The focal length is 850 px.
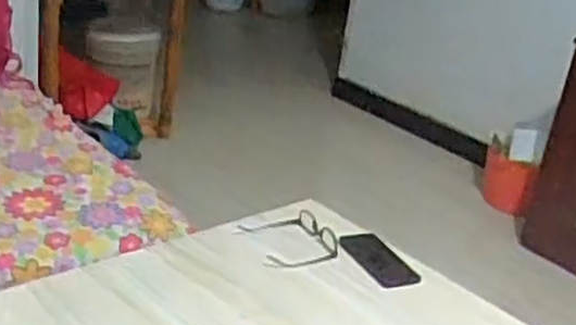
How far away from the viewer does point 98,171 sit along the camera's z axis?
2.134 m

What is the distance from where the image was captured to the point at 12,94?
2531mm

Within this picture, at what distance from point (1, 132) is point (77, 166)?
0.309m

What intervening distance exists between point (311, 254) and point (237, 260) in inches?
5.52

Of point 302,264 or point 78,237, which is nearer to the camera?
point 302,264

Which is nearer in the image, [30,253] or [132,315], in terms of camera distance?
[132,315]

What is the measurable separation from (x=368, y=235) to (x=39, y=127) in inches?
45.31

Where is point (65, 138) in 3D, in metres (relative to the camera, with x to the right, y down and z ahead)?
(-0.610, -0.065, 2.297)

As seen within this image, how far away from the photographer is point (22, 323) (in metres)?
1.241

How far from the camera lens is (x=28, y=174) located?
2.064 m

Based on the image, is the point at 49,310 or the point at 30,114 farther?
the point at 30,114

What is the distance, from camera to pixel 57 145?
7.428 feet

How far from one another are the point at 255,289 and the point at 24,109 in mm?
1308

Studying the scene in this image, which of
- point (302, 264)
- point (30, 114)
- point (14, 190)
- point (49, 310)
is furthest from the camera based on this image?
point (30, 114)

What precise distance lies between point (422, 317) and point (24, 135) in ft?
4.326

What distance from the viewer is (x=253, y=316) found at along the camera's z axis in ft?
4.539

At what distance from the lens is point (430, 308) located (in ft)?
4.809

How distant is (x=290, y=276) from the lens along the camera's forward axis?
4.957 feet

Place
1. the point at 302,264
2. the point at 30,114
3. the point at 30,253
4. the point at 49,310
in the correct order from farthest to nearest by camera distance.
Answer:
the point at 30,114 > the point at 30,253 > the point at 302,264 > the point at 49,310

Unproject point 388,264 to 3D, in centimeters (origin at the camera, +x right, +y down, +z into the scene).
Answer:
(18.0, 18.4, 156.5)

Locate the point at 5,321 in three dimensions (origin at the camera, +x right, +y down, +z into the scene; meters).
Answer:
(-0.416, 0.235, 1.234)

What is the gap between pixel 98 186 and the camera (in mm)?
2075

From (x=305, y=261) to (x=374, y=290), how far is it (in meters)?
0.134
